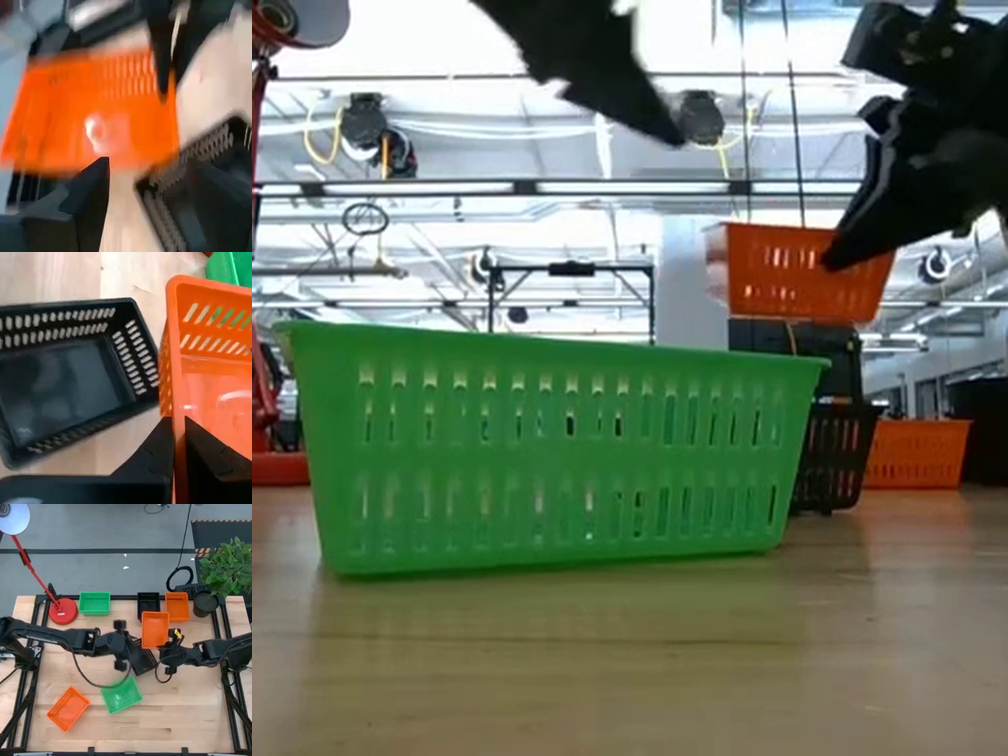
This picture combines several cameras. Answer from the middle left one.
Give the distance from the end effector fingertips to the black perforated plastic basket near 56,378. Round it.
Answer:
Approximately 6 inches.
